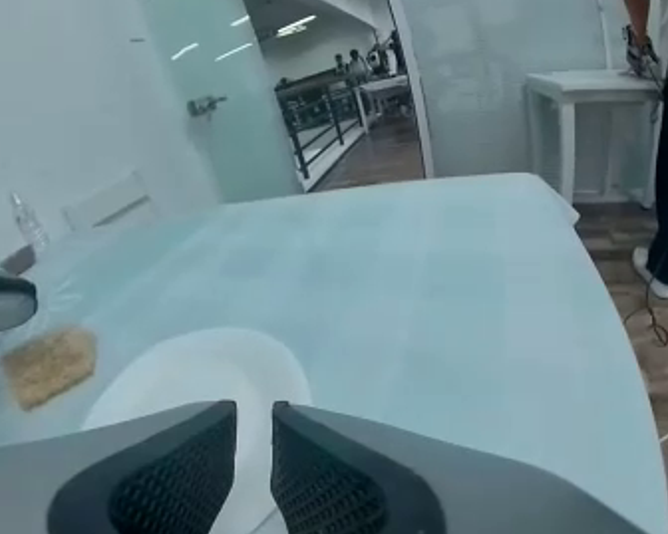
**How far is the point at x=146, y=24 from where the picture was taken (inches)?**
Approximately 35in

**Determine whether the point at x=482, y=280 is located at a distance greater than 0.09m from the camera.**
Yes

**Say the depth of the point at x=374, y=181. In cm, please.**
Approximately 262cm

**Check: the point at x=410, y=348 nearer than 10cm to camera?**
No

